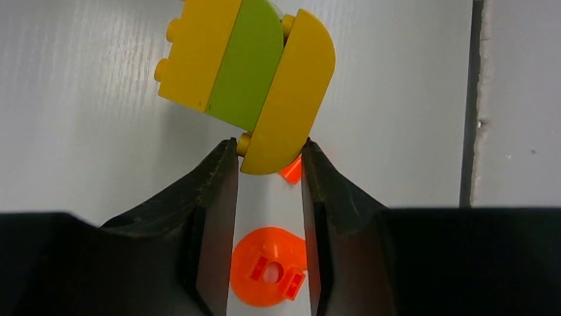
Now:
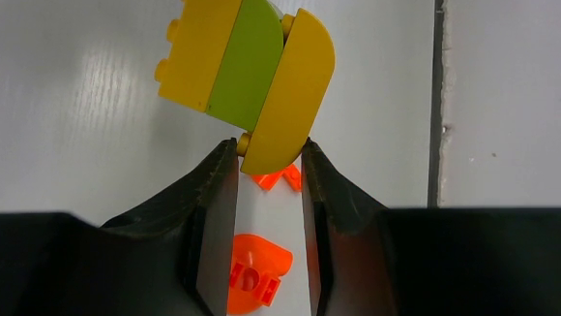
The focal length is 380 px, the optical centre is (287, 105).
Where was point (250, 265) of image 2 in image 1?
[275, 258]
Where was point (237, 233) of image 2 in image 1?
[262, 226]
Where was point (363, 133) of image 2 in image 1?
[393, 127]
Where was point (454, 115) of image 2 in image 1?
[490, 110]
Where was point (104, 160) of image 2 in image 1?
[132, 151]
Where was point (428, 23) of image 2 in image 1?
[465, 12]
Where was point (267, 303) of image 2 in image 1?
[291, 297]
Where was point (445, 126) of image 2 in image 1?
[481, 121]
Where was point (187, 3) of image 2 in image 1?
moved
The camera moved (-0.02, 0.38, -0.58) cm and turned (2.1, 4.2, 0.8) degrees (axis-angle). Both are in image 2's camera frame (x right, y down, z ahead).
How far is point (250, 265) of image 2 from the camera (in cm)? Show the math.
In image 1: (275, 258)
Lens distortion: small
With the camera's turn undone = (275, 258) rotated by (-2.1, -4.2, -0.8) degrees = (249, 276)
Disparity in y = 276 - 265 = 11 px
Pixels from centre = 276 - 105 = 171 px
Depth = (focal length * move down - pixels from centre * move ahead) / disparity = (380 * 0.38 - 171 * (-0.58)) / 11 = (144.4 - (-99.18)) / 11 = 243.58 / 11 = 22.1 cm
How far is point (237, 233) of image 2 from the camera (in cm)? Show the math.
In image 1: (262, 226)
Lens distortion: small
With the camera's turn undone = (262, 226) rotated by (-2.1, -4.2, -0.8) degrees = (235, 243)
Disparity in y = 243 - 233 = 10 px
Pixels from centre = 243 - 105 = 138 px
Depth = (focal length * move down - pixels from centre * move ahead) / disparity = (380 * 0.38 - 138 * (-0.58)) / 10 = (144.4 - (-80.04)) / 10 = 224.44 / 10 = 22.4 cm
